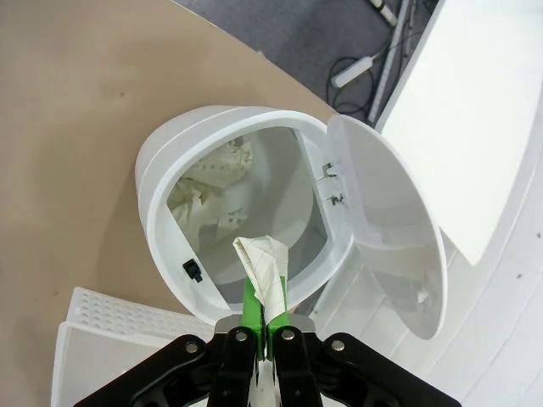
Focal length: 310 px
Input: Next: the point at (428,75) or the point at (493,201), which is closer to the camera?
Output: The point at (428,75)
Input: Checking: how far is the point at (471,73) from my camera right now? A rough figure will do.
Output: 0.46 metres
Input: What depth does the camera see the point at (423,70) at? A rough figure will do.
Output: 0.40 metres
